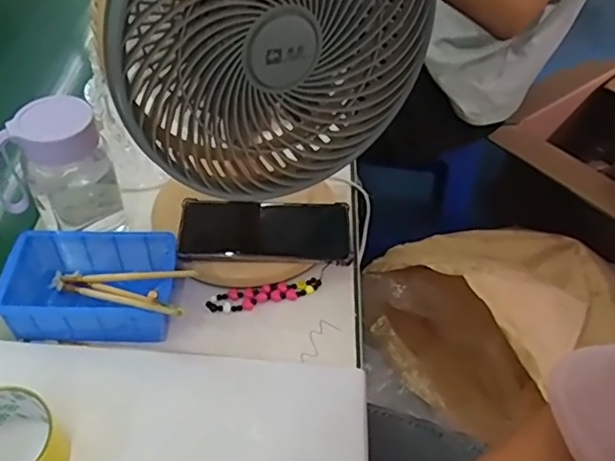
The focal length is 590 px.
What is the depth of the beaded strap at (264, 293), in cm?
55.5
